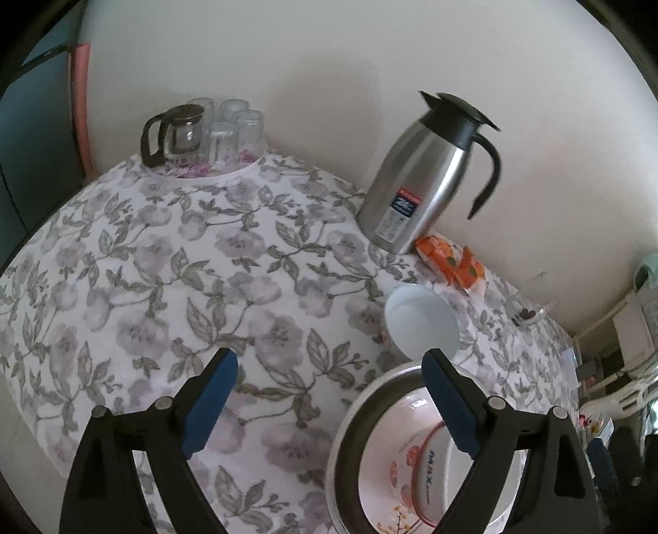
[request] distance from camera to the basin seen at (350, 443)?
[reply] about 18.2 cm
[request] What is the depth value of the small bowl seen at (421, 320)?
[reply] about 32.4 cm
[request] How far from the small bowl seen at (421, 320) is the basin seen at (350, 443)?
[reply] about 19.8 cm
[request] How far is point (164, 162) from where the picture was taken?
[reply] about 37.3 cm
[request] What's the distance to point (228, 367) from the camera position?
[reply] about 10.0 cm
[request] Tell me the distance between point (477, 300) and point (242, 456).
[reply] about 44.0 cm
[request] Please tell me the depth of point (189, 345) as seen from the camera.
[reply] about 24.1 cm
